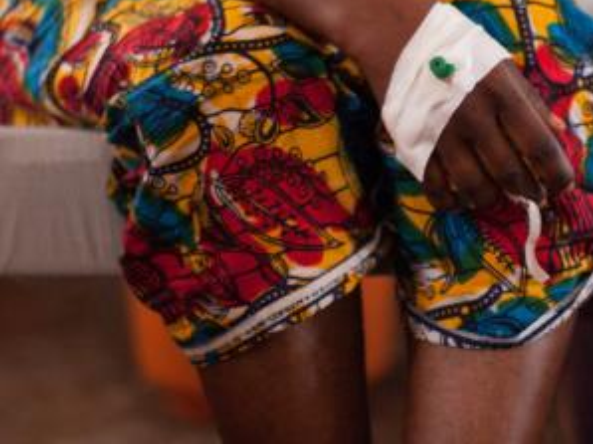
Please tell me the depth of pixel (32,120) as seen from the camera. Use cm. 140.4 centimeters.
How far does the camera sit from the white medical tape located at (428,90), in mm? 1151 millimeters.
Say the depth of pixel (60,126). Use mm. 1380 millimeters.
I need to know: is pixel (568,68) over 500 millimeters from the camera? Yes.
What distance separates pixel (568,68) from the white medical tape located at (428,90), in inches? 4.9 inches.
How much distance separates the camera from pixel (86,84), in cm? 129.5 centimeters.
